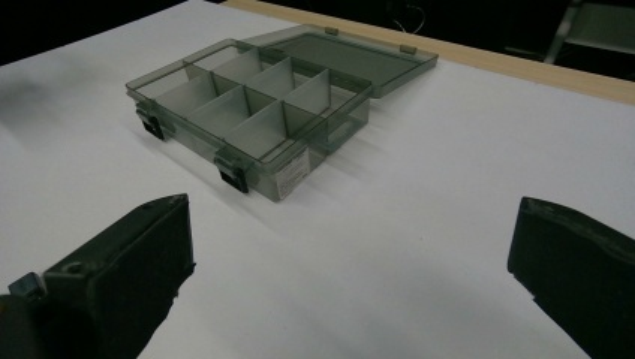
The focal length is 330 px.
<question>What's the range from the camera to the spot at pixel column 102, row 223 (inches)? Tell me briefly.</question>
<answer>The z-distance from the camera to the spot at pixel column 102, row 223 is 9.6 inches.</answer>
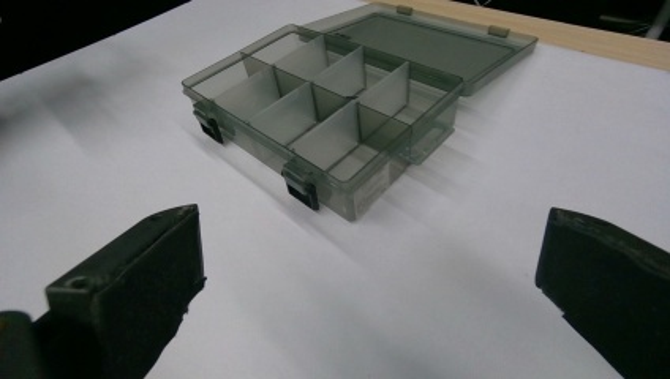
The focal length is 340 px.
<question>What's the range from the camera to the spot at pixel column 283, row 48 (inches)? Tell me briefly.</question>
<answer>The z-distance from the camera to the spot at pixel column 283, row 48 is 13.7 inches.</answer>
